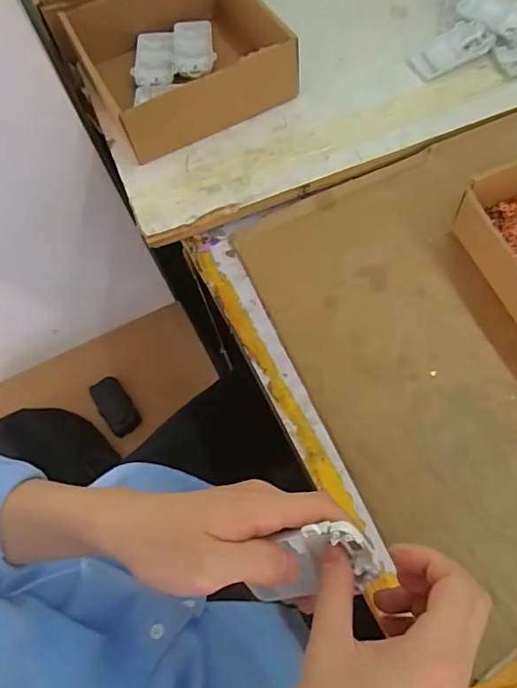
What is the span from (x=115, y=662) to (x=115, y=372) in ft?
1.816

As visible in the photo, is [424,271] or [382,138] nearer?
[424,271]

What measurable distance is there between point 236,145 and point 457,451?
1.264ft

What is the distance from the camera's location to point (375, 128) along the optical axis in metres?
0.530

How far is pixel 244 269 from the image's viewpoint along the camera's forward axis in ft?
1.630

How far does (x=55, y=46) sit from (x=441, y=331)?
0.527 metres

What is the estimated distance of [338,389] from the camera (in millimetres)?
431

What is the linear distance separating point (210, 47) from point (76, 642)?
631 mm

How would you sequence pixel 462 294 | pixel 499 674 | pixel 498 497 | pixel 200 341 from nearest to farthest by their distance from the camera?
1. pixel 499 674
2. pixel 498 497
3. pixel 462 294
4. pixel 200 341

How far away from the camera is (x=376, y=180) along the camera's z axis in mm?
518

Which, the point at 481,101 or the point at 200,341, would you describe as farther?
the point at 200,341

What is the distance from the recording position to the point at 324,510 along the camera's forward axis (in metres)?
0.282

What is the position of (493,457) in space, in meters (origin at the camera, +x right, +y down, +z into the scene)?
(0.192, 0.093, 0.391)

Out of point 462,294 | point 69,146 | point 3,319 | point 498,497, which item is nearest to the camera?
point 498,497

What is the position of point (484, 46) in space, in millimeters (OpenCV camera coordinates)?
(266, -350, 555)

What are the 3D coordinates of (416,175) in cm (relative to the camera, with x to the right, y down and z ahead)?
(16.9, -18.1, 51.3)

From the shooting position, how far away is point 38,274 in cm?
74.3

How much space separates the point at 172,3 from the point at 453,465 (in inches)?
23.17

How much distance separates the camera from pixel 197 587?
267 mm

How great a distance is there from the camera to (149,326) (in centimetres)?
91.5

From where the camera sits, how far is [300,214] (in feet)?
1.679

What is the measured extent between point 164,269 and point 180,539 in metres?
0.649

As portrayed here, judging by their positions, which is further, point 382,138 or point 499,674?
point 382,138
